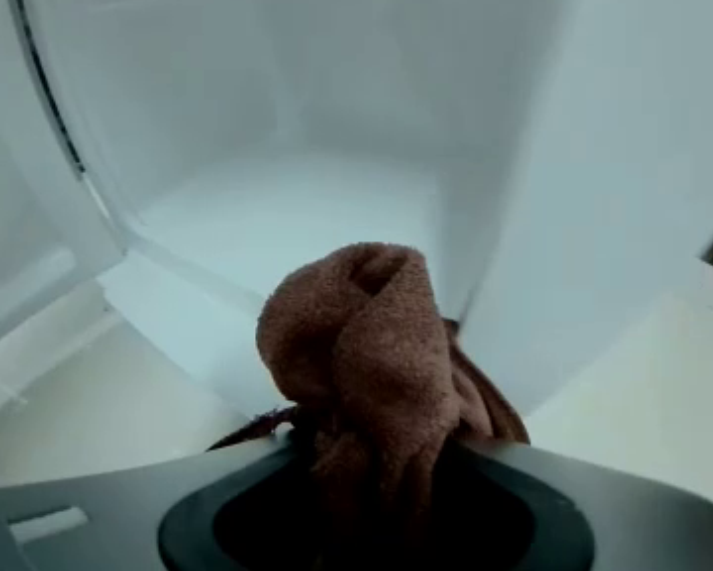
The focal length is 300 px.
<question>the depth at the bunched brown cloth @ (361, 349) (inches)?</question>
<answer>3.3</answer>
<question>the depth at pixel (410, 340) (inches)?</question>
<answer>3.3</answer>
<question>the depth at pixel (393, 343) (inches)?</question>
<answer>3.2</answer>
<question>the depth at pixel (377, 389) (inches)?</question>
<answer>3.2</answer>
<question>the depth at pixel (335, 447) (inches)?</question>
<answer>3.3</answer>
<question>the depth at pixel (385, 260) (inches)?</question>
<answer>3.7</answer>
